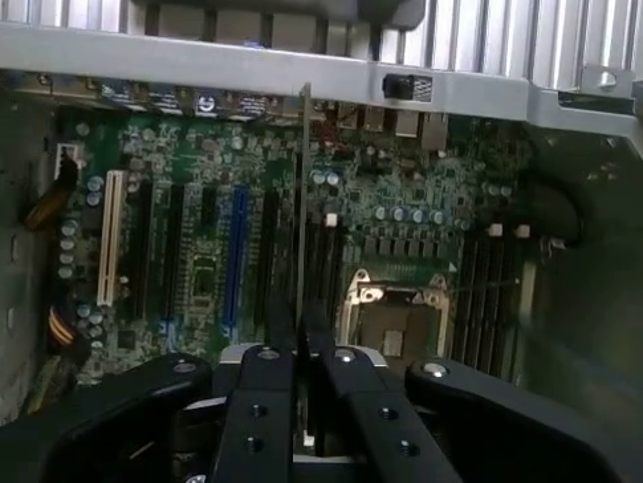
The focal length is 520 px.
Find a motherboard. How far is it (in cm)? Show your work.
Location: (180, 227)
Opposite edges: (55, 246), (466, 237)
Size in the image = √((466 − 55)² + (246 − 237)²) = 411 px
Real size ≈ 28.2 cm
Depth = focal length × real size / size in the image = 520 × 28.2 / 411 = 35.7 cm
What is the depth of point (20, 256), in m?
0.298
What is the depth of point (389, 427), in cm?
8.0
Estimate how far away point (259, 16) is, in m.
0.366
